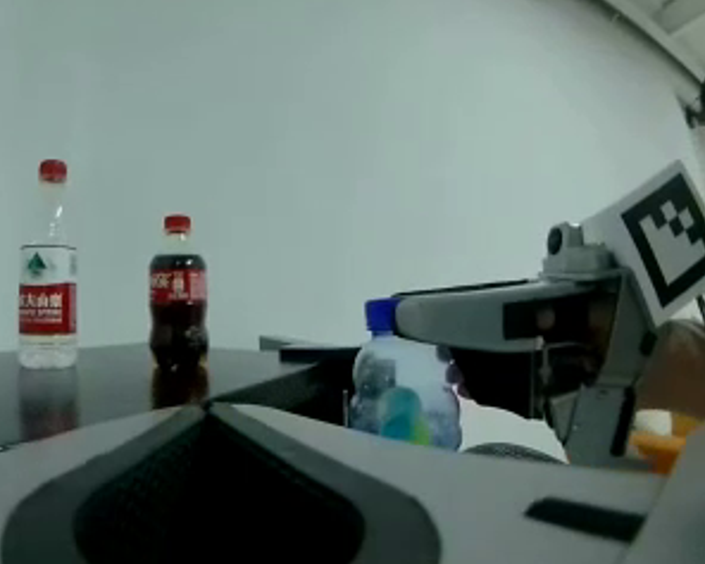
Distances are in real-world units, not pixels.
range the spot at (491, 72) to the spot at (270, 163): 1034 mm.
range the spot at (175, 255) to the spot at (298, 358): 183 mm.
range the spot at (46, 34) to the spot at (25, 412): 898 mm.
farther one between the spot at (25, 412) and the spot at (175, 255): The spot at (175, 255).
